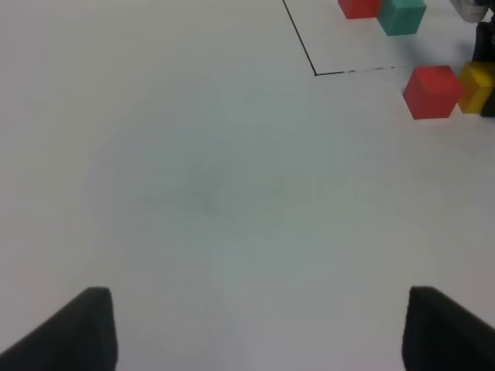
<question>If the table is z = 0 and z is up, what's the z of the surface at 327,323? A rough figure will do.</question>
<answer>0 centimetres</answer>
